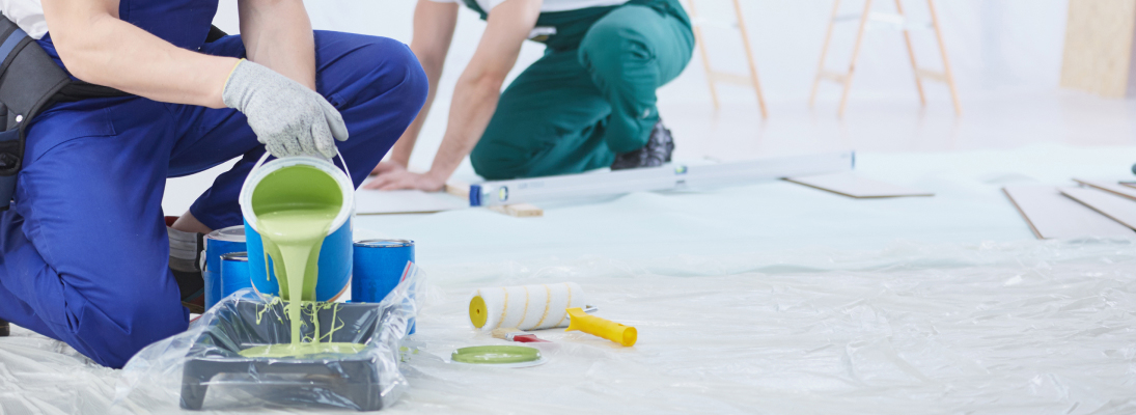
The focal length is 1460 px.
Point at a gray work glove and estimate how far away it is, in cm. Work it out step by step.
Position in the image: (284, 111)
Edges: (228, 76), (334, 144)
Apparent size = √((334 − 228)² + (144 − 76)²) = 126 px
True size ≈ 18.6 cm
Distance = focal length × true size / apparent size = 1460 × 18.6 / 126 = 215.5 cm
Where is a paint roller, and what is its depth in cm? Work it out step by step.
Position in the image: (543, 310)
Edges: (469, 300), (634, 328)
Apparent size = √((634 − 469)² + (328 − 300)²) = 167 px
True size ≈ 28.3 cm
Distance = focal length × true size / apparent size = 1460 × 28.3 / 167 = 247.4 cm
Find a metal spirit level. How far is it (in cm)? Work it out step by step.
Position in the image: (657, 178)
Edges: (469, 196), (854, 162)
Apparent size = √((854 − 469)² + (196 − 162)²) = 386 px
True size ≈ 107.3 cm
Distance = focal length × true size / apparent size = 1460 × 107.3 / 386 = 405.8 cm
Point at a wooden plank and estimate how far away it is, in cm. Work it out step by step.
Position in the image: (858, 187)
Edges: (785, 178), (934, 194)
Apparent size = √((934 − 785)² + (194 − 178)²) = 150 px
True size ≈ 42.7 cm
Distance = focal length × true size / apparent size = 1460 × 42.7 / 150 = 415.6 cm
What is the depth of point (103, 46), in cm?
220.3
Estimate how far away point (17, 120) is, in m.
2.307
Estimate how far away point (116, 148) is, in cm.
234.1
